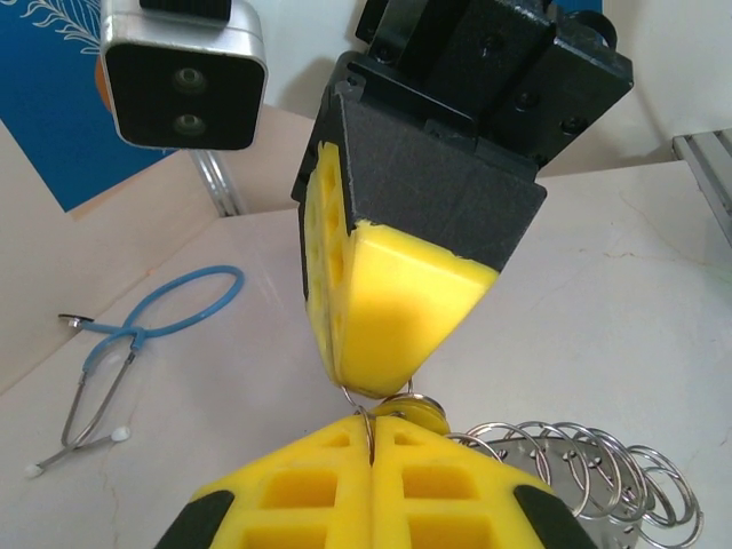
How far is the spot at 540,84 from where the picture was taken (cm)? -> Its depth is about 11.1 cm.
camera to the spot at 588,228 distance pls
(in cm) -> About 44.6 cm from the camera.
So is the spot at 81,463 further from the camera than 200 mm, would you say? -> yes
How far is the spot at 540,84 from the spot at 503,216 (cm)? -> Close to 3.5 cm.
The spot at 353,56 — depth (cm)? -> Around 12.1 cm.
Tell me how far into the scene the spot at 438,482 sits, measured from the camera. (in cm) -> Somewhere near 7.2 cm.
